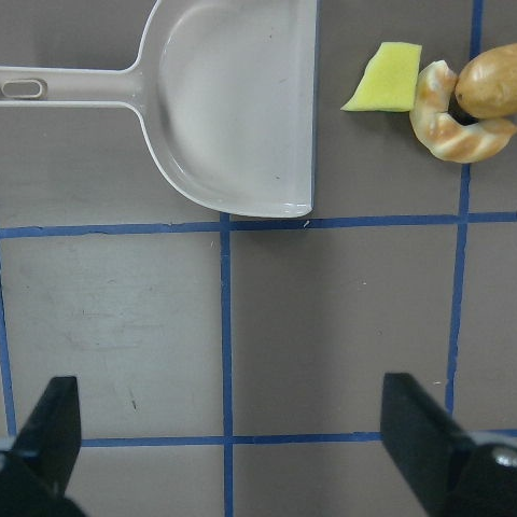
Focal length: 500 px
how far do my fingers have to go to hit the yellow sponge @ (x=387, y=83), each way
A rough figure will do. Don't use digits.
Right fifteen centimetres, up thirteen centimetres, forward thirty-three centimetres
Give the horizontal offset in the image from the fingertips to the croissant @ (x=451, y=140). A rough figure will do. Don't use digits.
Right twenty-two centimetres
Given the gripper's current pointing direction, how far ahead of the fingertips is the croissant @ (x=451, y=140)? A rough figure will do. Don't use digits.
Thirty-three centimetres
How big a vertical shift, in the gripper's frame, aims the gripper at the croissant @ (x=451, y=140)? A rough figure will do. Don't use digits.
Up eight centimetres
